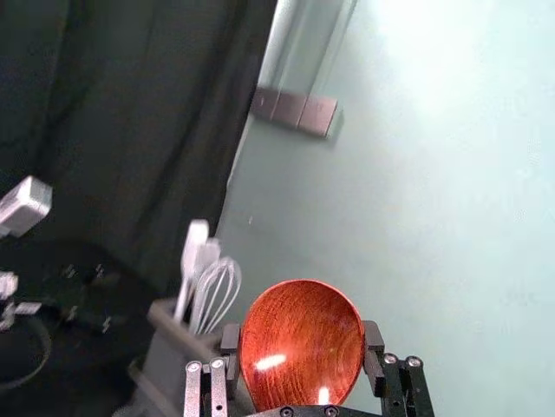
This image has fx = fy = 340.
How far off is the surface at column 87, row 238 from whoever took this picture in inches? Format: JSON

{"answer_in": 33.7}

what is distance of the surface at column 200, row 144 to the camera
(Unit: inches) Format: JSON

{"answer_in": 37.5}

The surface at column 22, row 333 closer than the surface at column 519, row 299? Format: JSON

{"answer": true}

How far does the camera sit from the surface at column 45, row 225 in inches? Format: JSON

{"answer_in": 30.9}

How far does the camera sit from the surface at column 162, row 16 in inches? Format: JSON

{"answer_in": 30.6}

